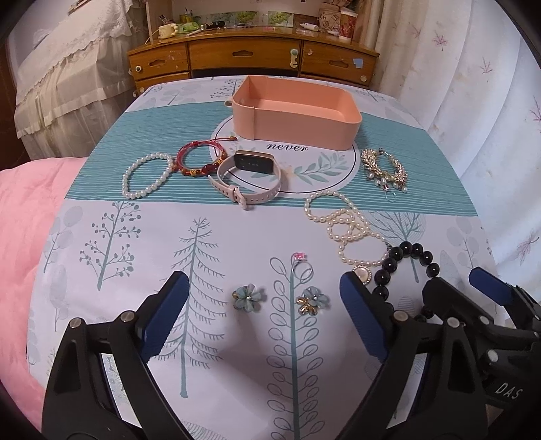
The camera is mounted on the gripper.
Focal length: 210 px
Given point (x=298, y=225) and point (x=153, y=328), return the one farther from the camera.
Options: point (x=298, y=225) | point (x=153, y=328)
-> point (x=298, y=225)
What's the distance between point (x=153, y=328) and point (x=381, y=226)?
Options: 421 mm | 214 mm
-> 214 mm
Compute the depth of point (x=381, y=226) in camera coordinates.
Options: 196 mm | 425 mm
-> 196 mm
